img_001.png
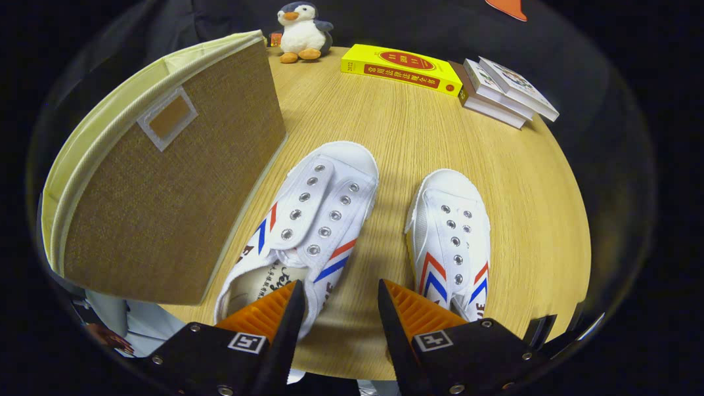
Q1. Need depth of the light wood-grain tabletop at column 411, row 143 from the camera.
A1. It's 29.1 cm away.

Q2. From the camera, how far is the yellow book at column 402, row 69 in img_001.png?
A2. Depth: 36.8 cm.

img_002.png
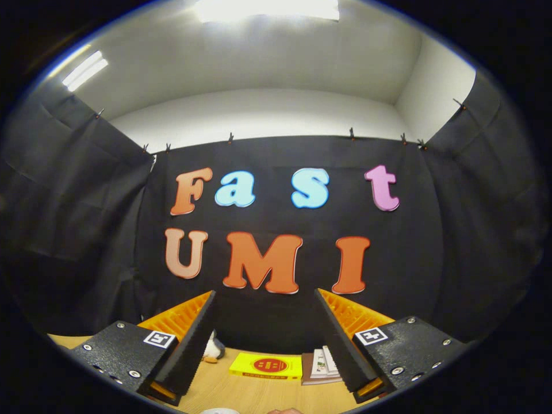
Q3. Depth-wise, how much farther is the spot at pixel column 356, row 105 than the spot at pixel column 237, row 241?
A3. The gap is 115.5 cm.

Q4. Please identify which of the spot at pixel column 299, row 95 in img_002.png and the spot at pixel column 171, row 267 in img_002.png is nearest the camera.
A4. The spot at pixel column 171, row 267 in img_002.png, it seems.

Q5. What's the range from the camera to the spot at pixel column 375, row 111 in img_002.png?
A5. About 203.9 cm from the camera.

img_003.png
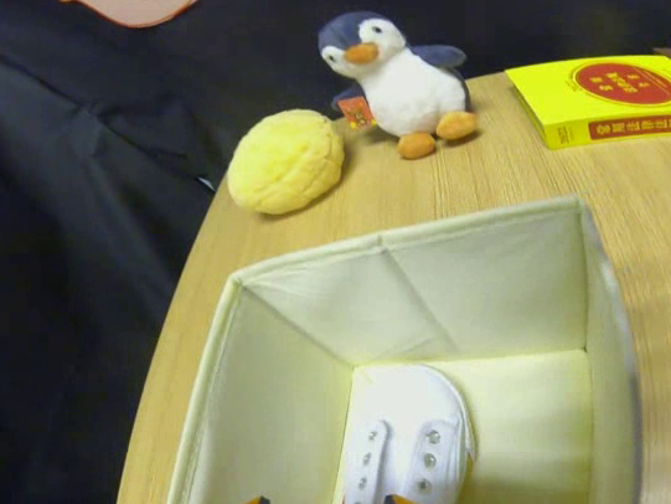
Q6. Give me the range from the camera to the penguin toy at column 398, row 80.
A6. Estimated at 45.0 cm.

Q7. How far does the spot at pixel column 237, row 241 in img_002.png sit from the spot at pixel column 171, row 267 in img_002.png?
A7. The distance is about 46.8 cm.

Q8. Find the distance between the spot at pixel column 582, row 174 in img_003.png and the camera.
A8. It's about 35.7 cm away.

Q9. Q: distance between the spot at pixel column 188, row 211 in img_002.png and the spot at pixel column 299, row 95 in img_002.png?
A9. Straight line: 224.6 cm.

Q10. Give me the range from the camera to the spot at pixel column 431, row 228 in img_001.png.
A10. The spot at pixel column 431, row 228 in img_001.png sits about 16.6 cm away.

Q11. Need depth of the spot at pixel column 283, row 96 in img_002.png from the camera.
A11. It's 211.3 cm away.

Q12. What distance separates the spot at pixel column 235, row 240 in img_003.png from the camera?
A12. 61.0 cm, roughly.

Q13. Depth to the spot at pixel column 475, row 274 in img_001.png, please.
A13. It's roughly 14.5 cm from the lens.

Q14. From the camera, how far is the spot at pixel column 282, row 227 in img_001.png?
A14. The spot at pixel column 282, row 227 in img_001.png sits about 15.2 cm away.

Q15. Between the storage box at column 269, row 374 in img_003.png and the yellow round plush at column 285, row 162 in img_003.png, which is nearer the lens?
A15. The storage box sits closer.

